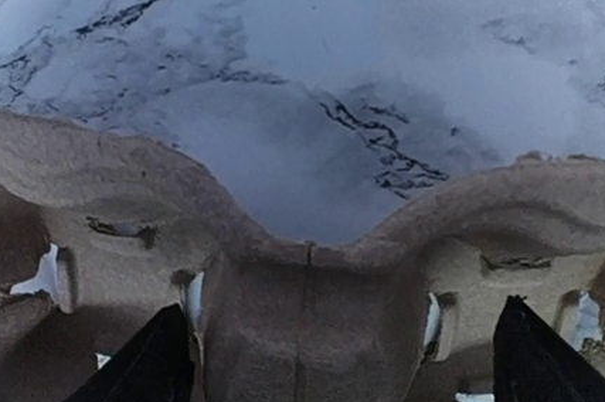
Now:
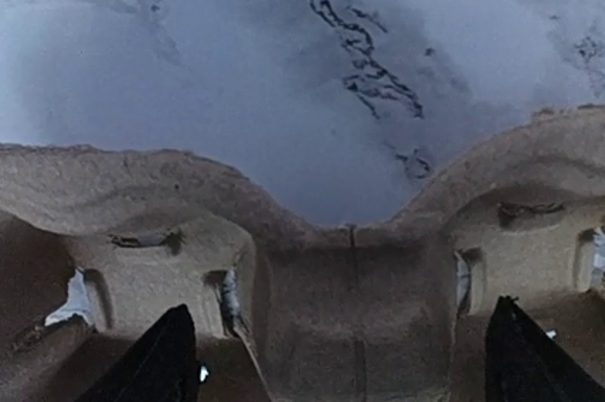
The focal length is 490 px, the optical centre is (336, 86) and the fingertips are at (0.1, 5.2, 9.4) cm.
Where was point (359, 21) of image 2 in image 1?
[378, 118]
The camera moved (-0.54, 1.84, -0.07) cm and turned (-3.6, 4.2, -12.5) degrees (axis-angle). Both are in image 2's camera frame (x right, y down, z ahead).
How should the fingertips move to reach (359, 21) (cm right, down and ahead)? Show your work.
Match in image 1: (378, 118)
Lens distortion: small
With the camera's turn undone = (378, 118) rotated by (3.6, -4.2, 12.5) degrees = (338, 92)
Shift in y = 92 - 21 = 71 px
Pixels from centre = 92 - 86 = 6 px
Depth = (focal length * move down - pixels from centre * move ahead) / shift = (490 * 1.84 - 6 * (-0.07)) / 71 = (901.6 - (-0.42)) / 71 = 902.02 / 71 = 12.7 cm
Right of the camera = (x - centre x) * depth / focal length = (359 - 336) * 12.7 / 490 = 0.6 cm
Down from the camera = (y - centre y) * depth / focal length = (21 - 86) * 12.7 / 490 = -1.7 cm
Offset = (right, down, depth) - fingertips = (0.6, -1.7, 12.7) - (0.1, 5.2, 9.4) = (0.5, -6.9, 3.3) cm
If I closed now, would that point be between the fingertips? no
